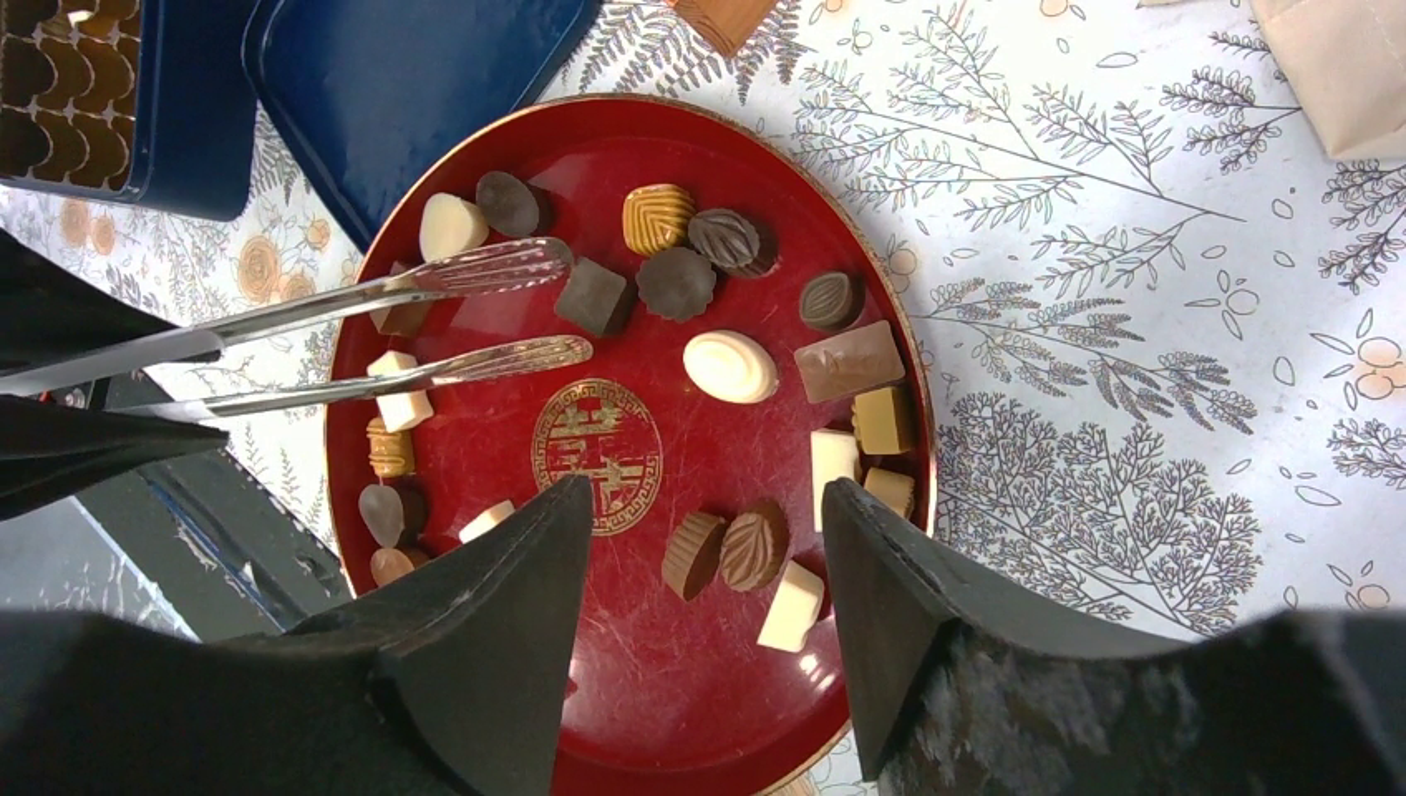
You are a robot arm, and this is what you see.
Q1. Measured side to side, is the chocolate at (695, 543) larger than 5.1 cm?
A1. No.

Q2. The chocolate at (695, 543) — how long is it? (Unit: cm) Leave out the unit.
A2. 3.4

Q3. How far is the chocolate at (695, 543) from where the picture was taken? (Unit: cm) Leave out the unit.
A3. 28.0

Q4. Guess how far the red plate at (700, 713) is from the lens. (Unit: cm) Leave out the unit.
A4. 30.3

